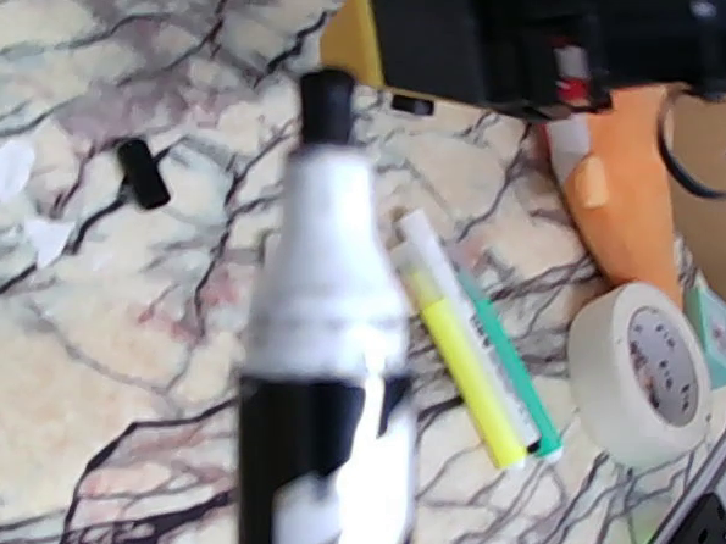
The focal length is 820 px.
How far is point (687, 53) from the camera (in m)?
0.227
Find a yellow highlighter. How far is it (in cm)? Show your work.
Pixel: (442, 323)
Endpoints: (407, 250), (515, 466)
Size in pixels = sqrt((515 - 407)^2 + (466 - 250)^2) = 241 px
Real size: about 12.5 cm
Distance from the camera = focal length * real size / size in pixels = 820 * 12.5 / 241 = 42.5 cm
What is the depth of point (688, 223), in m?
0.688
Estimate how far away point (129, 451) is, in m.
0.304
